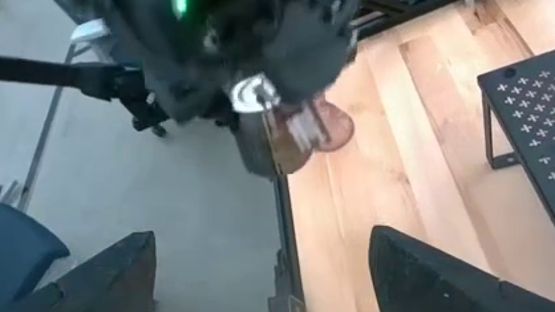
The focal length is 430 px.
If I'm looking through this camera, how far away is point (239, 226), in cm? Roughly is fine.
Point (239, 226) sits about 160 cm away.

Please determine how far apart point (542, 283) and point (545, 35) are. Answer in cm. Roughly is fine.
About 32 cm apart.

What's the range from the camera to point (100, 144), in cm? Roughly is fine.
Around 226 cm.

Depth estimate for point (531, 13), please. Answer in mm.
It's roughly 611 mm from the lens.

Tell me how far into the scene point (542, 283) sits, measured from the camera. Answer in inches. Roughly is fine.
I'd estimate 17 in.

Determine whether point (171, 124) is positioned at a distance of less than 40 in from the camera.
No

